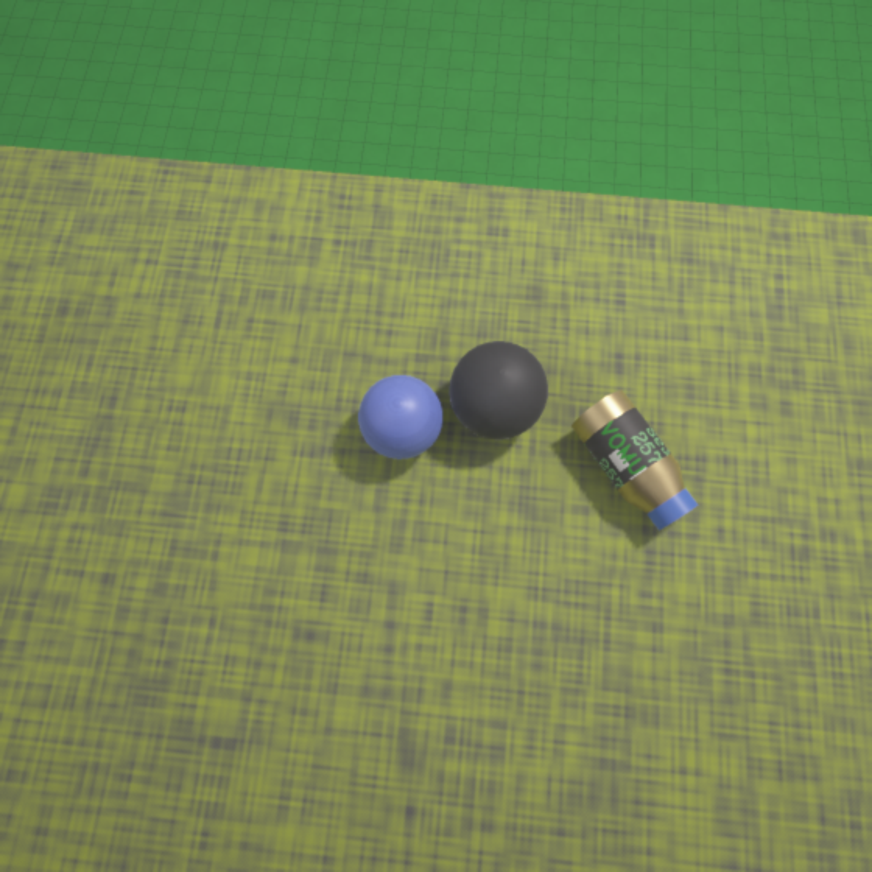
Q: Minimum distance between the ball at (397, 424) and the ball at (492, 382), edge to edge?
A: around 0.007 metres
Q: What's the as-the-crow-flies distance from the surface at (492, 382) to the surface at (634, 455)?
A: around 0.104 metres
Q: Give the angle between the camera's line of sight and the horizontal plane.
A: around 73 degrees
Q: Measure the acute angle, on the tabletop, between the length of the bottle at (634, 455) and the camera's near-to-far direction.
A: around 31 degrees
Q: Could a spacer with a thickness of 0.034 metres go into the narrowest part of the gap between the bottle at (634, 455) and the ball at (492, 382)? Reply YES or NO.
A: NO
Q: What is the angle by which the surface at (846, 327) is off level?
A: around 0 degrees
